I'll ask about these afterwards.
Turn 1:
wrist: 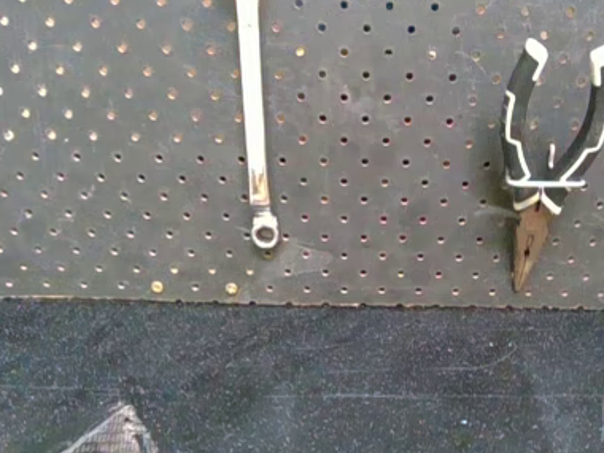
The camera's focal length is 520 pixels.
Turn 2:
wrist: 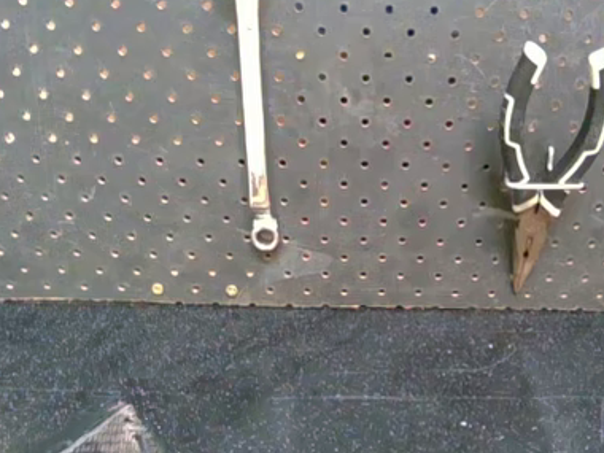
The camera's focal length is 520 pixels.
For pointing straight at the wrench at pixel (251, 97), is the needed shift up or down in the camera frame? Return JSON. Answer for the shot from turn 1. {"value": "up"}
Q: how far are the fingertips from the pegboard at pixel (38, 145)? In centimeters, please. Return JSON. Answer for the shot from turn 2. {"value_cm": 33}
